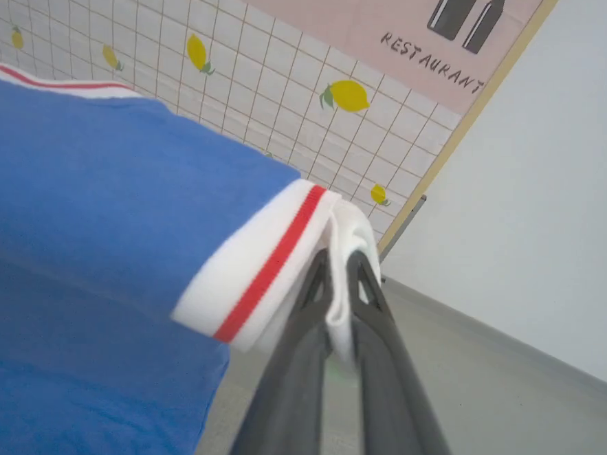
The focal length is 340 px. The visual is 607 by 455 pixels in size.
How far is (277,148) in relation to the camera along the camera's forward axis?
0.660m

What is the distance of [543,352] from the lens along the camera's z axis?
98.8 cm

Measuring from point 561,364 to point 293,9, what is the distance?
1.254 meters

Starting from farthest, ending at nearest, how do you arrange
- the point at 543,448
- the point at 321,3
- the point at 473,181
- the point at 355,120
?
1. the point at 543,448
2. the point at 473,181
3. the point at 355,120
4. the point at 321,3

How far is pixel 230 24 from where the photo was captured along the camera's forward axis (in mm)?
562

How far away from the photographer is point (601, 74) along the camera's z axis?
57.1 cm

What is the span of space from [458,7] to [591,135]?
423mm

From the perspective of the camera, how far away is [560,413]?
0.962 meters

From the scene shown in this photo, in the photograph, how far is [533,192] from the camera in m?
0.733

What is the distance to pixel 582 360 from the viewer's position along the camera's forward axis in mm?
953

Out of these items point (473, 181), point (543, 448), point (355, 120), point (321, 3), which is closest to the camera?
point (321, 3)

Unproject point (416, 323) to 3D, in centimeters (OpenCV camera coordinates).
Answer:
(35.7, 30.3, 104.8)

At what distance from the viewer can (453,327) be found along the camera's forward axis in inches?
41.92

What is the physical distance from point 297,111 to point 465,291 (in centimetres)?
69.8

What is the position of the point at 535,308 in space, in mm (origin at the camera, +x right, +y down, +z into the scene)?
(649, 227, 902)

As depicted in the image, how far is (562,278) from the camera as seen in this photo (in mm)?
826

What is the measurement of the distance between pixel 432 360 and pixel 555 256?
441 mm

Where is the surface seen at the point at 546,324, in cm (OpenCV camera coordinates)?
(70.0, 28.1, 92.1)

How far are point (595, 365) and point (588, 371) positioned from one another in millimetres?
34

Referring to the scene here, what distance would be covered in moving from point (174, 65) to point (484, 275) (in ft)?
2.901

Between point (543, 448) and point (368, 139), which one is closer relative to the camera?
point (368, 139)

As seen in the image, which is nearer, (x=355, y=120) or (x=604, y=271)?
(x=355, y=120)
